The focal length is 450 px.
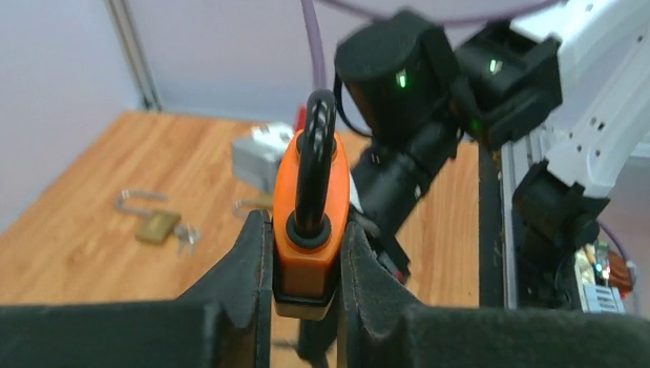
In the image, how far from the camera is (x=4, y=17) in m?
0.65

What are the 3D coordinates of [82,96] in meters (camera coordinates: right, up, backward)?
(-0.448, 0.162, -0.818)

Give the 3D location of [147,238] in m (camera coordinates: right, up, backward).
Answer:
(-0.259, -0.078, -0.656)

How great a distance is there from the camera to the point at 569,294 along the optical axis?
21.83 inches

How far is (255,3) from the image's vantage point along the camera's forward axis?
79.0 cm

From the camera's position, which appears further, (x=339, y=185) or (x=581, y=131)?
(x=581, y=131)

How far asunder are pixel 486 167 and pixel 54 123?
73.5 cm

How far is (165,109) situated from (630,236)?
2.938 feet

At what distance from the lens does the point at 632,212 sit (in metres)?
0.65

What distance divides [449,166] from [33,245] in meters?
0.66

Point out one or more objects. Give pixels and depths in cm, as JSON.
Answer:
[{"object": "orange padlock", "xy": [311, 216], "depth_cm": 10.3}]

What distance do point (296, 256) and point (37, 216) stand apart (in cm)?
75.5

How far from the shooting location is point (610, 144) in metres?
0.45

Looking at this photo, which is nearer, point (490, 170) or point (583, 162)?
point (583, 162)

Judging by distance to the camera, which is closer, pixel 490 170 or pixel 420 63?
pixel 420 63

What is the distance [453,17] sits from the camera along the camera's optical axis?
72.3 centimetres

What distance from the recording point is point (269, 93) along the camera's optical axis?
0.92 metres

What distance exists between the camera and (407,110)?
0.959 ft
